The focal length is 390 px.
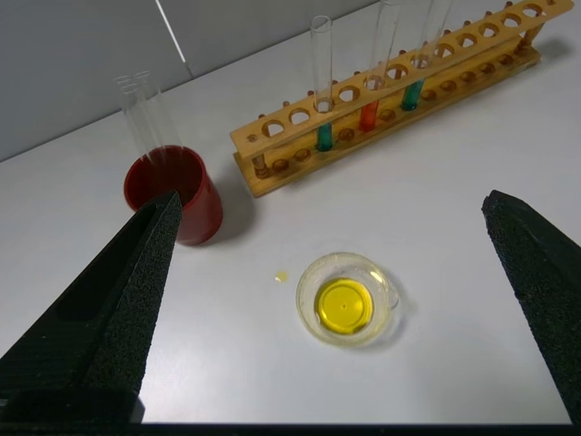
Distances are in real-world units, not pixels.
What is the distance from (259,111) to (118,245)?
447 millimetres

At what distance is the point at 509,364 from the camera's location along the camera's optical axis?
0.36m

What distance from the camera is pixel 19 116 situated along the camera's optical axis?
1.619 feet

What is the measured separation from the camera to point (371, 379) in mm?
369

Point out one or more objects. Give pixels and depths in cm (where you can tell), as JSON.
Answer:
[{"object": "dark red cup", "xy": [184, 187]}, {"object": "small yellow drop", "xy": [280, 276], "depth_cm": 42.3}, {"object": "clear glass container", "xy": [305, 297]}]

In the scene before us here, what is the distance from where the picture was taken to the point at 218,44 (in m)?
0.53

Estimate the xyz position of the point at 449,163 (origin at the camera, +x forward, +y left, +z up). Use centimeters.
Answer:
(45.6, -18.9, 6.4)

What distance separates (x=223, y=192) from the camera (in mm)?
474

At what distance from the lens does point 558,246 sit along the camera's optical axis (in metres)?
0.09

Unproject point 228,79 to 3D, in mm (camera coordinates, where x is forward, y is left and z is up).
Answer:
(548, 87, 195)

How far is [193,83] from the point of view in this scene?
0.55 meters

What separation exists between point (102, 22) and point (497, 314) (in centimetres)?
52.8

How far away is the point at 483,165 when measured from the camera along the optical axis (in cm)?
45.0

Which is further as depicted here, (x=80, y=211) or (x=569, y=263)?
(x=80, y=211)

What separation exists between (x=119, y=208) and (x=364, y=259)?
300 mm

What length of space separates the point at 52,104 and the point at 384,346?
49.2cm

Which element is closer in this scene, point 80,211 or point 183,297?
point 183,297

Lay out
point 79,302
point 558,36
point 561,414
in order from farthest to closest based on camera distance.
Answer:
point 558,36 → point 561,414 → point 79,302
